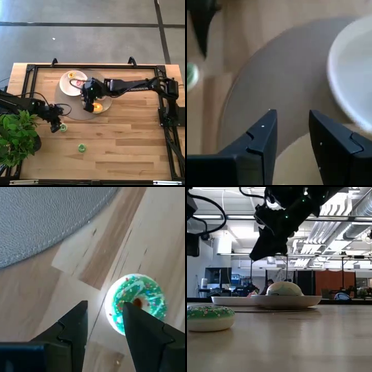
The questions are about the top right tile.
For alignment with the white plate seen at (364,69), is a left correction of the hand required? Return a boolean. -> false
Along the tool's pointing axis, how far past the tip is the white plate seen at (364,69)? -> Close to 15.2 centimetres.
